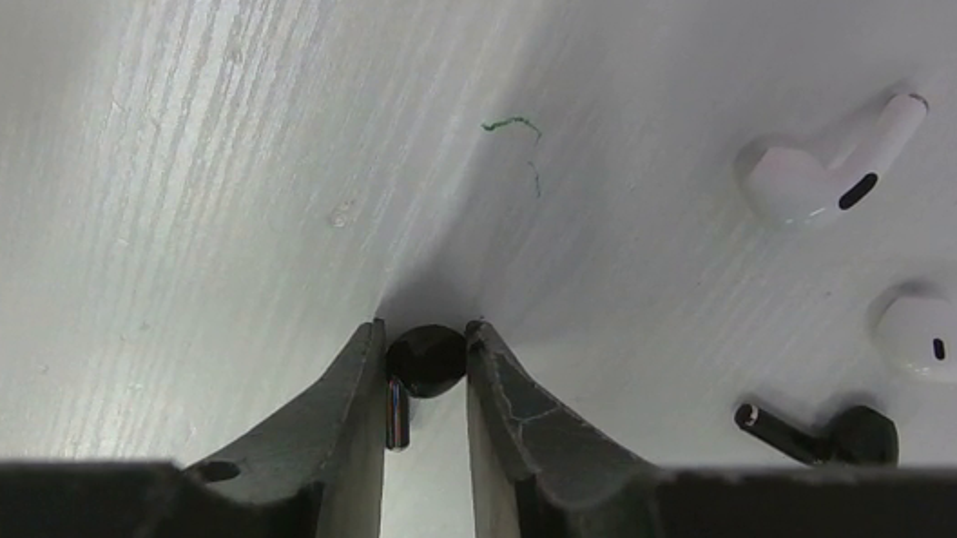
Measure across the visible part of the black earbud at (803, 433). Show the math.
Actual size ≈ 3.0 cm
Opposite edges: (747, 432), (897, 437)
Size in the image = √((897 - 747)² + (437 - 432)²) = 150 px
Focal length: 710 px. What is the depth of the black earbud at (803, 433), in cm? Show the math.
Depth = focal length · actual size / size in the image = 710 · 3.0 / 150 = 14.2 cm
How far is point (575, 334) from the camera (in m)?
0.15
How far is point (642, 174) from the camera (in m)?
0.13
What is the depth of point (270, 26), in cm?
12.7
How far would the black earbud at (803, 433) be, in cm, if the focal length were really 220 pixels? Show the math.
Depth = focal length · actual size / size in the image = 220 · 3.0 / 150 = 4.4 cm
